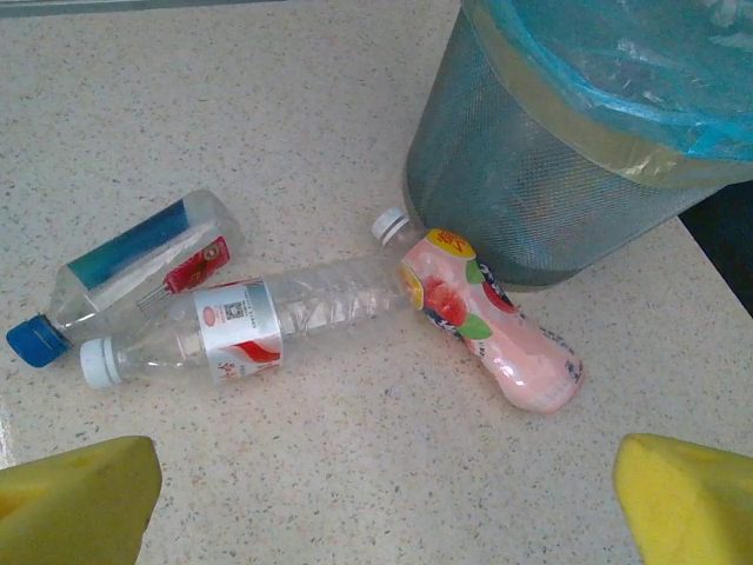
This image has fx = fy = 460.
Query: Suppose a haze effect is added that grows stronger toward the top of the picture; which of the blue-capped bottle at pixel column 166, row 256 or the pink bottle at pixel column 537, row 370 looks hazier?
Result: The blue-capped bottle
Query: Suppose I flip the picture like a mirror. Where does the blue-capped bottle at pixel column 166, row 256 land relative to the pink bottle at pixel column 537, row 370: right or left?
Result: Right
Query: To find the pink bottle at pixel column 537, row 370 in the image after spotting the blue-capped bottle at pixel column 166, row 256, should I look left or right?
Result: Right
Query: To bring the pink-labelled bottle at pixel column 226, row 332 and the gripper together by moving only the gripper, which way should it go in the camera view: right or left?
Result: Left
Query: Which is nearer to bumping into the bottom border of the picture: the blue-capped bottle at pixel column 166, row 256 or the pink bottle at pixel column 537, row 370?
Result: The pink bottle
